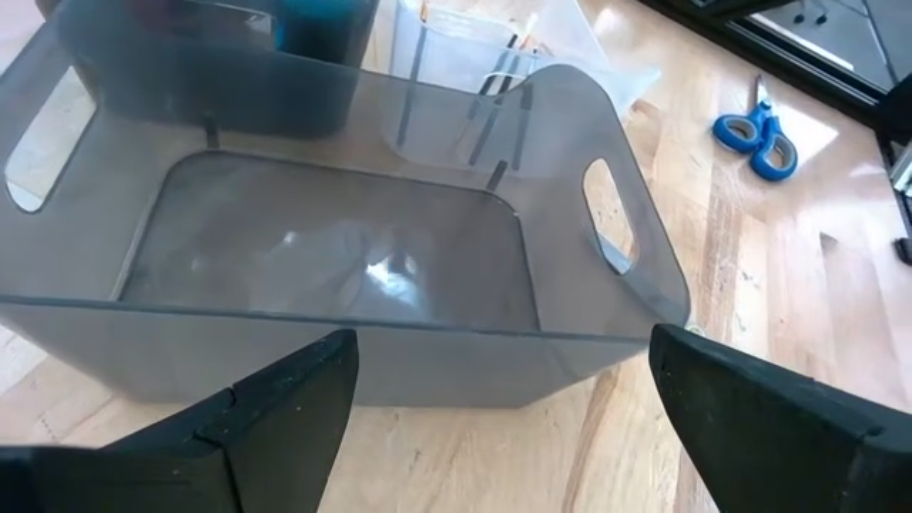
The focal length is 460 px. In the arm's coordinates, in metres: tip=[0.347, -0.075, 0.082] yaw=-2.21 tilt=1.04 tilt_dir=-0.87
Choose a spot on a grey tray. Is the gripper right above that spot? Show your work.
Grey tray: pixel (289, 200)
Spot straight below the gripper: (403, 446)
Gap right in the picture ≈ -0.066 m
Gap up in the picture ≈ 0.110 m
Picture right, in the arm's axes = (cos(yaw), sin(yaw)) = (cos(-2.21), sin(-2.21)) = (-0.597, -0.803)
Picture up, in the arm's axes = (-sin(yaw), cos(yaw)) = (0.803, -0.597)
Move = gap right × picture right + gap up × picture up = -0.066 × (-0.597, -0.803) + 0.110 × (0.803, -0.597) = (0.128, -0.013) m
Target = tip + move = (0.347, -0.075) + (0.128, -0.013) = (0.475, -0.088) m
Distance to move = √(0.128² + (-0.013)²) = 0.129 m
Lined up (within 0.02 m)? 0.129 ≥ 0.02, so no
